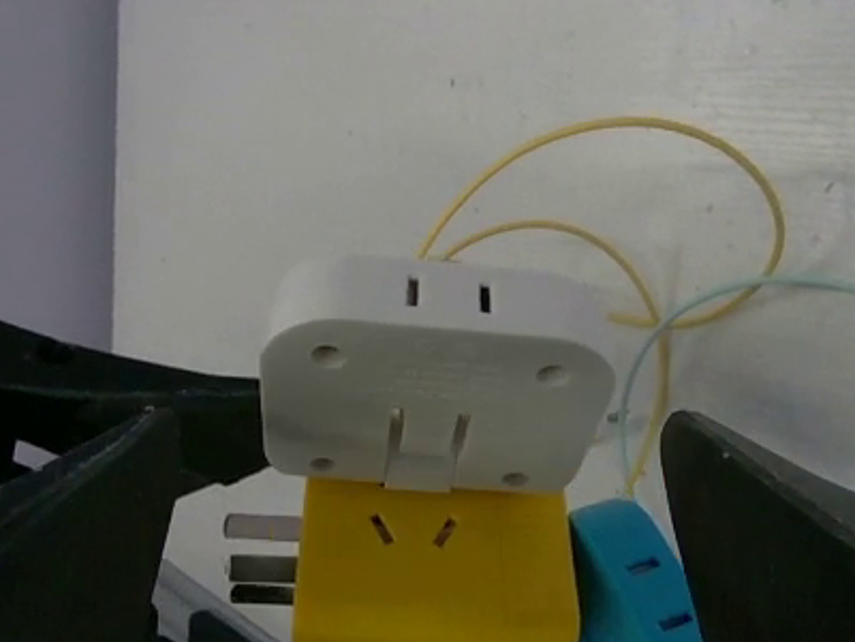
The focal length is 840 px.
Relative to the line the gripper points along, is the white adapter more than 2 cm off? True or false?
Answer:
false
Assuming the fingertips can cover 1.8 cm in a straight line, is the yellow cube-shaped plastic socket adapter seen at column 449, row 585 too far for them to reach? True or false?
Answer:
true
